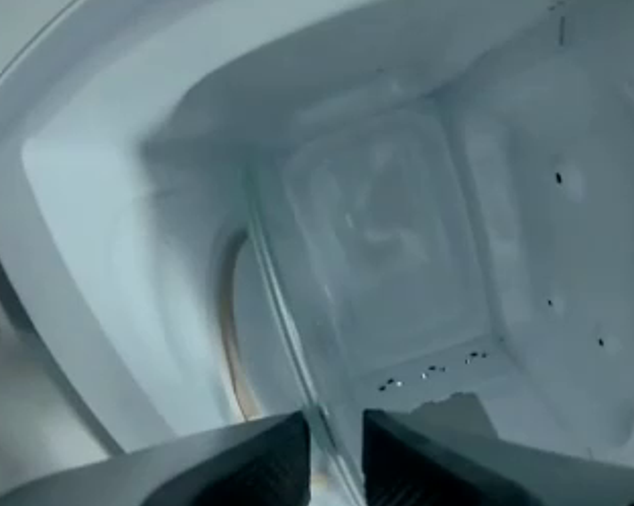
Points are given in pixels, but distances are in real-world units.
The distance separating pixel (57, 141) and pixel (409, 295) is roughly 0.31m.
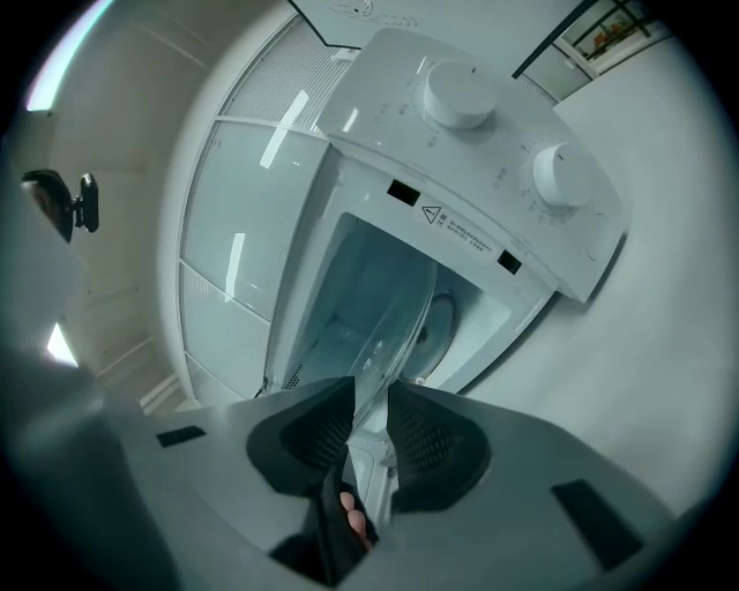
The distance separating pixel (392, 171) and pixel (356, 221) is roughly 0.05m.
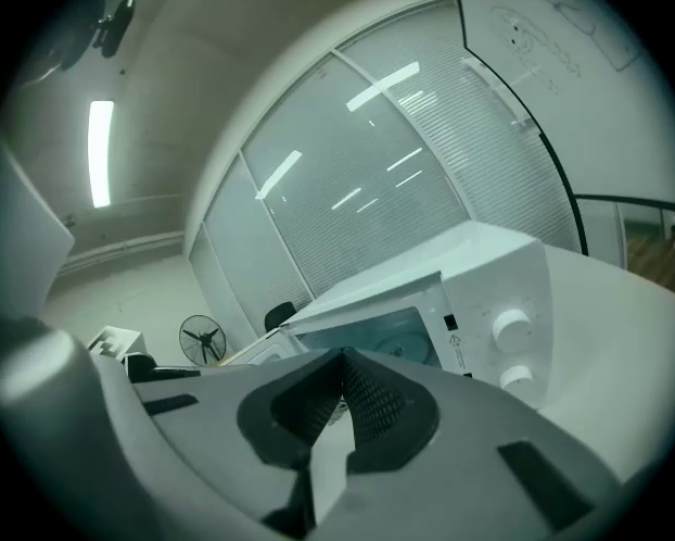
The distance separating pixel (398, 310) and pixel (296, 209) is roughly 1.02m.
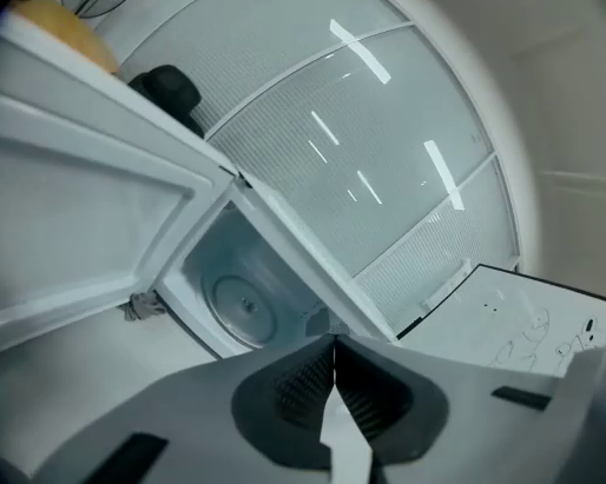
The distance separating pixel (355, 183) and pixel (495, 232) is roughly 1.26m.
